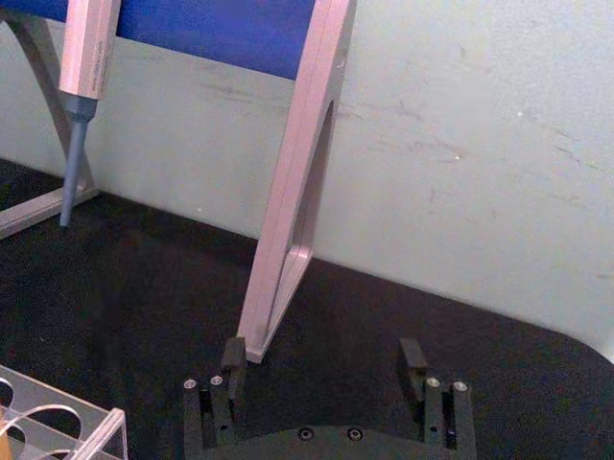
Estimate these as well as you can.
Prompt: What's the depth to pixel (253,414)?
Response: 26.0 cm from the camera.

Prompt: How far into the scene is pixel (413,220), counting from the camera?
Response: 40.1 cm or so.

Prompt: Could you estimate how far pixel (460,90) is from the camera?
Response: Roughly 33.8 cm from the viewpoint.

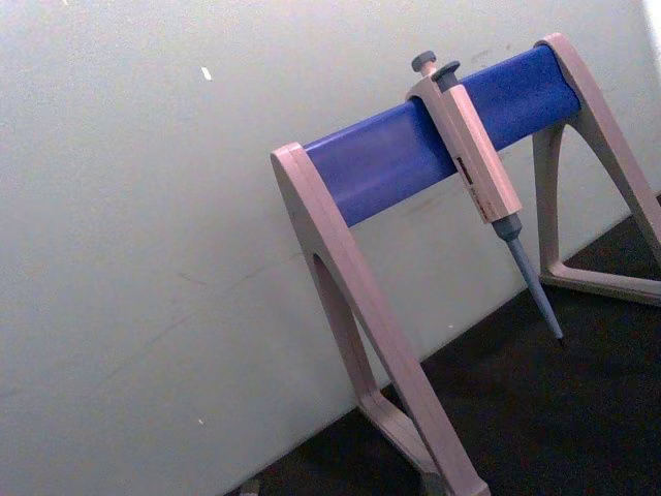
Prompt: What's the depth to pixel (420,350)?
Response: 43.7 cm from the camera.

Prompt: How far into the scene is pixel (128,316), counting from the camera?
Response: 34.9 cm or so.

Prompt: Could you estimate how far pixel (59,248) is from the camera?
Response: Roughly 32.4 cm from the viewpoint.

